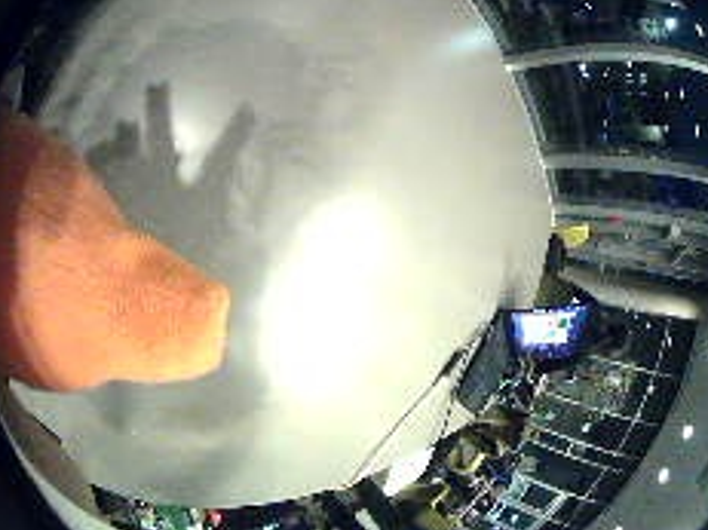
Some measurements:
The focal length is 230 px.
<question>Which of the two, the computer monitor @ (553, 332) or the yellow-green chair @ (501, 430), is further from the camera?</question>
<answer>The yellow-green chair</answer>
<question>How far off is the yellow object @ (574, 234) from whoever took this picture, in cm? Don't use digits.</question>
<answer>One hundred seventy centimetres</answer>
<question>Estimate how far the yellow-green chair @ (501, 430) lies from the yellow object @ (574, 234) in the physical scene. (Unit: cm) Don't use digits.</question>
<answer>One hundred seventy-six centimetres</answer>
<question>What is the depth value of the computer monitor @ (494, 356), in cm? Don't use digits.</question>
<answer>Fifty-eight centimetres</answer>
